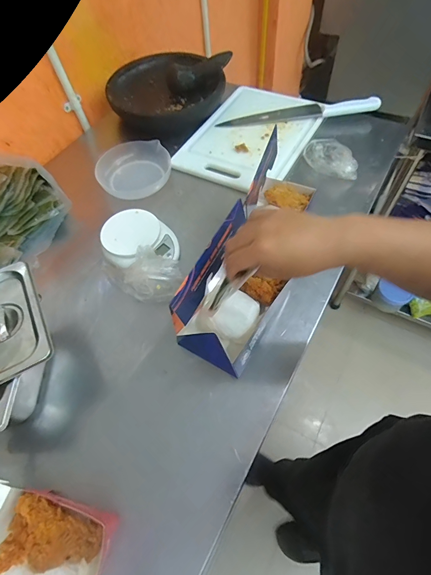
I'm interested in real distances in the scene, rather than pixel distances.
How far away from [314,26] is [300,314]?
1915 mm

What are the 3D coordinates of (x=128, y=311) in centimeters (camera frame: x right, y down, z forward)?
(-14.2, 4.0, 53.2)

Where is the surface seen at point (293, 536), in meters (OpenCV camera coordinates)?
(0.240, 0.766, 0.997)

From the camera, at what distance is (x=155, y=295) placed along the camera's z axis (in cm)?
53.4

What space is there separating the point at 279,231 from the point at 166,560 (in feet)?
1.335

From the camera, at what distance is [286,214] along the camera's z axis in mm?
321

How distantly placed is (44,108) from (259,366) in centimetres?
75.1

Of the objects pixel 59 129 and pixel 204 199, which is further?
pixel 59 129

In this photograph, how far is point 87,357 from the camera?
1.681 ft

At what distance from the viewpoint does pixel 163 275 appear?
504 mm

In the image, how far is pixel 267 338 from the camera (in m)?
0.500

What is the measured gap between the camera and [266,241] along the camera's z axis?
0.313 meters

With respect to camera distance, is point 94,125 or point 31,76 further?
point 94,125

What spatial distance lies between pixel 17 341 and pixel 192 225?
1.188ft

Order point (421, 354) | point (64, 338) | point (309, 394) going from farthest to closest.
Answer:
point (421, 354) > point (309, 394) > point (64, 338)

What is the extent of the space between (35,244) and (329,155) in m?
0.613

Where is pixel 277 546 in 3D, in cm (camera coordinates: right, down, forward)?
(19.9, 83.0, 103.6)

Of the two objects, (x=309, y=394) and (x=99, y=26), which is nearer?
(x=99, y=26)

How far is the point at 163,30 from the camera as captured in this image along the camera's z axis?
95.2 cm

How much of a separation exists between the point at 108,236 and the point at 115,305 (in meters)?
0.133

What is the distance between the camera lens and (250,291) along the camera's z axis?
1.623ft

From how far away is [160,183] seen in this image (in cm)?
69.3

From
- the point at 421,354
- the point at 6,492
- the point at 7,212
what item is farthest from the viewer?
the point at 421,354
